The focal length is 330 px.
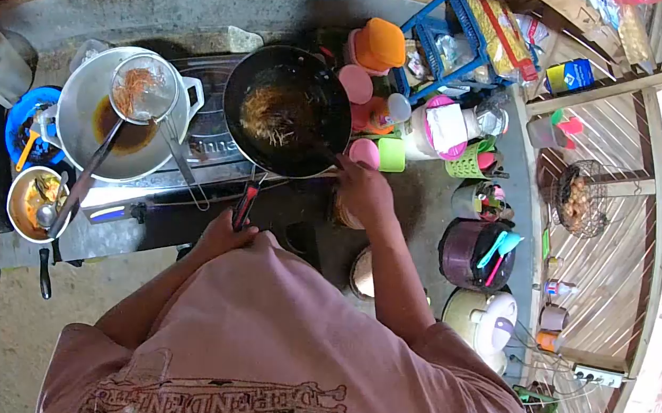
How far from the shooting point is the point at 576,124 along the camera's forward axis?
0.959 meters

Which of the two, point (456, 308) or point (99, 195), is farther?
point (456, 308)

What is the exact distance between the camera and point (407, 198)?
121.7 centimetres

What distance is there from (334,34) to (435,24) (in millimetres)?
362

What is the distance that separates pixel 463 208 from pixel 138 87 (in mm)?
1197

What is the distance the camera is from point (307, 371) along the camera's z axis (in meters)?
0.264

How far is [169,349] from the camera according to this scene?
26.2cm

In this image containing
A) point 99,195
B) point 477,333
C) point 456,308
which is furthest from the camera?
point 456,308

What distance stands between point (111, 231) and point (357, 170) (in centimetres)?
65.1

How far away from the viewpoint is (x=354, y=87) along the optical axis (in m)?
0.921

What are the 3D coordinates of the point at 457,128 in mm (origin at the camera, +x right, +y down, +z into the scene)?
(418, -243, 983)

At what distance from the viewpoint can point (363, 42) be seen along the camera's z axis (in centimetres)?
90.6

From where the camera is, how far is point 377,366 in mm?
287

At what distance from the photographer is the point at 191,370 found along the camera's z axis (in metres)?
0.238

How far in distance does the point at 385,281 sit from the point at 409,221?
73.3 cm

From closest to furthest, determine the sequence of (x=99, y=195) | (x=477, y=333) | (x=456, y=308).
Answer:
(x=99, y=195) < (x=477, y=333) < (x=456, y=308)

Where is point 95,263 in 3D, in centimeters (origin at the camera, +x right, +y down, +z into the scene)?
(-107.9, 29.4, 120.9)

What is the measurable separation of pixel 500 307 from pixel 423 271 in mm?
355

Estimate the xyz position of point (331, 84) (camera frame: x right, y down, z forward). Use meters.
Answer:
(0.007, -0.303, 0.775)

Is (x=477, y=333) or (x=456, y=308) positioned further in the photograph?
(x=456, y=308)

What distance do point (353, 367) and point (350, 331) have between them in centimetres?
5.5

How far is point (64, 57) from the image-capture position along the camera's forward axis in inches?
24.06
